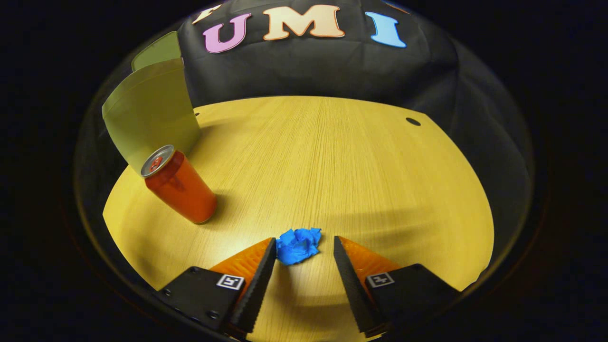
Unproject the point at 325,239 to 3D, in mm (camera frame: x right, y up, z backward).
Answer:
(28, -67, -162)

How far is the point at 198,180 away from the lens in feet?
0.500

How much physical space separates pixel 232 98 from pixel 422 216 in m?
0.875

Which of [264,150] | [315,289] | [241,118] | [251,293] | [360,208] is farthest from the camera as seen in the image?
[241,118]

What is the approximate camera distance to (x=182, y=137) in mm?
241

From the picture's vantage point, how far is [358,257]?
101 mm

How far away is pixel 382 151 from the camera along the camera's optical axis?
0.840ft

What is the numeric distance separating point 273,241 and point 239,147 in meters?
0.217

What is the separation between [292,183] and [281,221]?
65mm

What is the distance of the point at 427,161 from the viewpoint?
24.2cm

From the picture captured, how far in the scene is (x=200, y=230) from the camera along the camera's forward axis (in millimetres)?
168

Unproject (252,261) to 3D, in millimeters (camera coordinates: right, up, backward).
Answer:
(-34, -62, -99)

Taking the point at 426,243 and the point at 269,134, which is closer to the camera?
the point at 426,243

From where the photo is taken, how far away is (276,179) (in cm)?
22.3

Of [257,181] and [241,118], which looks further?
[241,118]

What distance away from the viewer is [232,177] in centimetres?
22.5

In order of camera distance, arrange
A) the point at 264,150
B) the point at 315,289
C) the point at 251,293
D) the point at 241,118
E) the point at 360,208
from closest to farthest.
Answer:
1. the point at 251,293
2. the point at 315,289
3. the point at 360,208
4. the point at 264,150
5. the point at 241,118

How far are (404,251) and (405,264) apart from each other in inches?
0.71

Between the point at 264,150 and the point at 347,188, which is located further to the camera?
the point at 264,150

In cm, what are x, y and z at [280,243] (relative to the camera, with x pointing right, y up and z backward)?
(-2.0, -6.7, -15.0)

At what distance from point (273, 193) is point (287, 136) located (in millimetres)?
146

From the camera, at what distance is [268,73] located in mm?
502

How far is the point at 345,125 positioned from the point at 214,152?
283 millimetres
